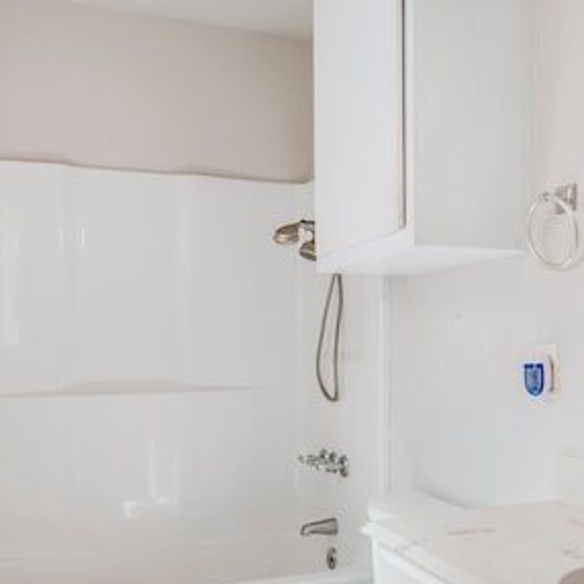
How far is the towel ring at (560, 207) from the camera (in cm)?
157.7
